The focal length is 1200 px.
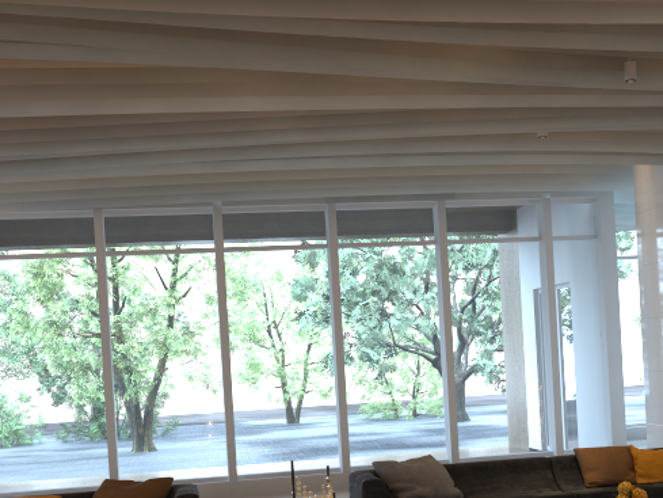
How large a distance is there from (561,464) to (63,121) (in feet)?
17.4

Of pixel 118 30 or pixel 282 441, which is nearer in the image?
pixel 118 30

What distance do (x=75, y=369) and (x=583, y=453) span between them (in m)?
6.57

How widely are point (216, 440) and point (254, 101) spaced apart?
6.46 meters

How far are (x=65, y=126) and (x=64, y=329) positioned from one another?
466 centimetres

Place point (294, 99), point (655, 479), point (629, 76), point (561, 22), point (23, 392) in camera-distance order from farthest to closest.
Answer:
point (23, 392)
point (655, 479)
point (294, 99)
point (629, 76)
point (561, 22)

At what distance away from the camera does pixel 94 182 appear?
46.0 ft

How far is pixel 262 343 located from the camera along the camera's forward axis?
1489 cm

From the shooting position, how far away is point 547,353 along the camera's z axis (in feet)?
50.1

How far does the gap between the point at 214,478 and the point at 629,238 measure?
28.4 ft

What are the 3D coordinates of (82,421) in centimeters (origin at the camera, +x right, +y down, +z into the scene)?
(-295, 206, 1455)

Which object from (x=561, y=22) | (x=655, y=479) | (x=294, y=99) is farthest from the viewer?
(x=655, y=479)

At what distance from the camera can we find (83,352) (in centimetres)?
1463

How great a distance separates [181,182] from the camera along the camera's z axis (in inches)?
550

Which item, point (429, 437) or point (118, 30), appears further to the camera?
point (429, 437)

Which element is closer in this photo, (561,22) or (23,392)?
(561,22)

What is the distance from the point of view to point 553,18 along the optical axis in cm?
711

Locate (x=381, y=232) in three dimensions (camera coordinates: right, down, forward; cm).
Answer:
(64, -20, 1520)

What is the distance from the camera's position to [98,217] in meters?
14.6

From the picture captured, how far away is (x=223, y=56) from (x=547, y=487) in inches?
203

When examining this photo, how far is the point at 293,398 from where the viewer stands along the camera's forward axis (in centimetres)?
1487

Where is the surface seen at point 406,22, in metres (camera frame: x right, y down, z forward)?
(0.46, -1.35, 7.37)

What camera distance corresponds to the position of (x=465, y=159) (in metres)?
12.3
